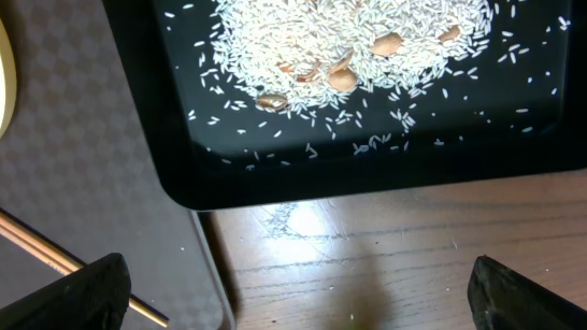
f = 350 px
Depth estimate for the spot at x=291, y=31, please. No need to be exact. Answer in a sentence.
The spot at x=291, y=31 lies at roughly 215 mm from the camera.

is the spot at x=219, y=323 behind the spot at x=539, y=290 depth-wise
Yes.

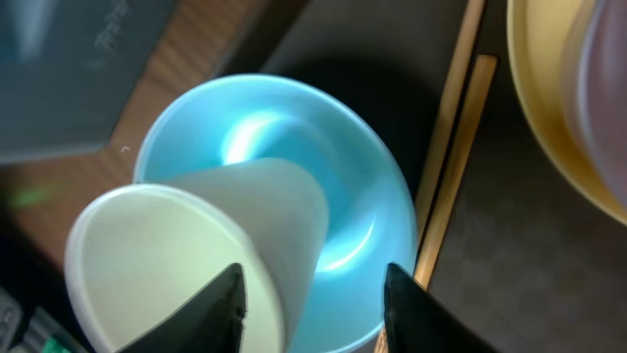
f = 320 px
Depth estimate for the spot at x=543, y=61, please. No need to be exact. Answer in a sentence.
The spot at x=543, y=61 lies at roughly 119 mm from the camera.

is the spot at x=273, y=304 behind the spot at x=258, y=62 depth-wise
No.

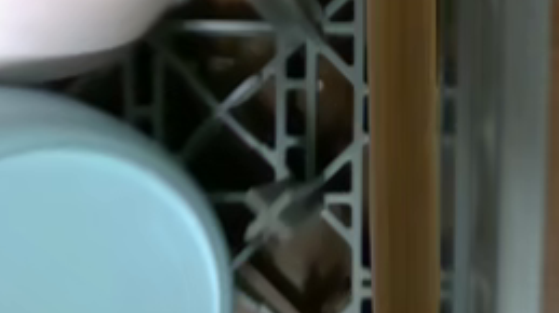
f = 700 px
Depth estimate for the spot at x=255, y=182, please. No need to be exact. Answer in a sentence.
The spot at x=255, y=182 lies at roughly 239 mm from the camera.

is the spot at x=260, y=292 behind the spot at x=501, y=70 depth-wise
Yes.

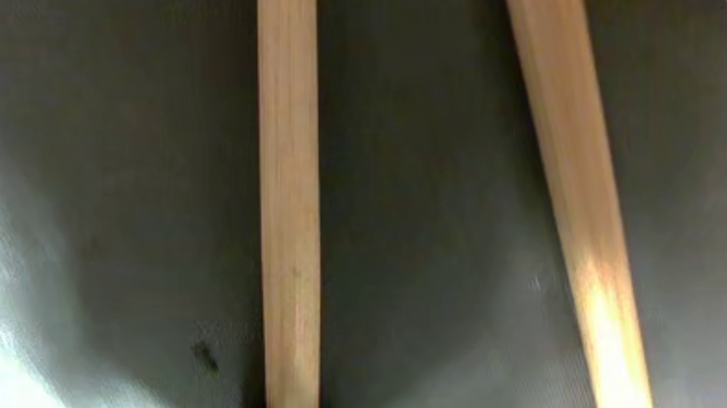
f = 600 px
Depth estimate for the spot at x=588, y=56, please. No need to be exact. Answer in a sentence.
The spot at x=588, y=56 lies at roughly 77 mm from the camera.

